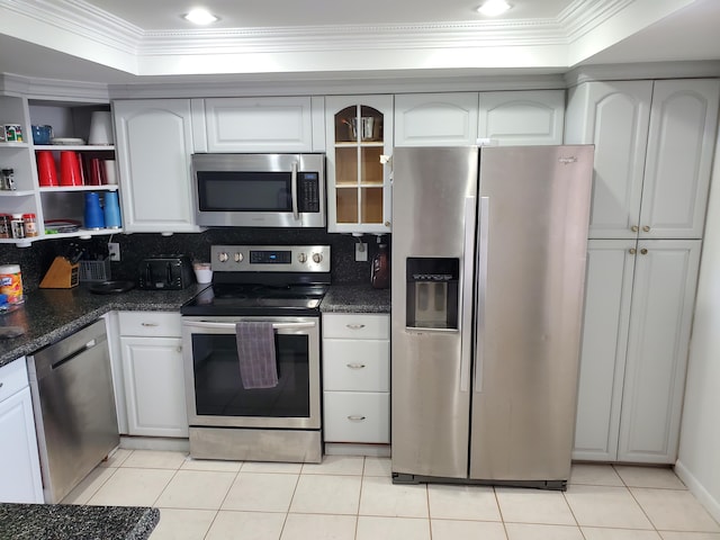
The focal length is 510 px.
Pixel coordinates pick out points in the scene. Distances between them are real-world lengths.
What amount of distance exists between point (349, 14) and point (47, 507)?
209cm

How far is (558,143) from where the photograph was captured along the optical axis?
2725 mm

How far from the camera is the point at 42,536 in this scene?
0.94 m

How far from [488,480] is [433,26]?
2.24m

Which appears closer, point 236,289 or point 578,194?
point 578,194

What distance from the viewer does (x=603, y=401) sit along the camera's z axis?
2.64 meters

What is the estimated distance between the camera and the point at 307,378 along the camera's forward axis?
8.86ft

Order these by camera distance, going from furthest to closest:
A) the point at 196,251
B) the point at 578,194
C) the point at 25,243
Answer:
the point at 196,251
the point at 25,243
the point at 578,194

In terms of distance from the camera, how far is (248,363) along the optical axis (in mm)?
2637

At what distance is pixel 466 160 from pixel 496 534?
1662mm

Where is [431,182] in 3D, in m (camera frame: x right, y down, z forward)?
(0.32, -0.39, 2.28)

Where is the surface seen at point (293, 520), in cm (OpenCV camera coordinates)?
(-31, 116, 234)

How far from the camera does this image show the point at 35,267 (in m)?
3.05

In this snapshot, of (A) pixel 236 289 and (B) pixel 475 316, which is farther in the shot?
(A) pixel 236 289

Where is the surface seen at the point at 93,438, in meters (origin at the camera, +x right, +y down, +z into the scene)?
(-1.37, 0.86, 2.60)

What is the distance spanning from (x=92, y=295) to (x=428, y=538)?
221cm

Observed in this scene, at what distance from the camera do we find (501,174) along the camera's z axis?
88.3 inches

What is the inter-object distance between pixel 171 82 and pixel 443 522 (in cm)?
262

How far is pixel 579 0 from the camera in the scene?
2059 mm

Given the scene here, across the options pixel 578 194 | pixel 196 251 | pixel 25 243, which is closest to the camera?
pixel 578 194

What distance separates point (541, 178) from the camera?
2.24 meters

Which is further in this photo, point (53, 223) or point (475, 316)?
point (53, 223)

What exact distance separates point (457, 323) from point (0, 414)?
6.37 ft
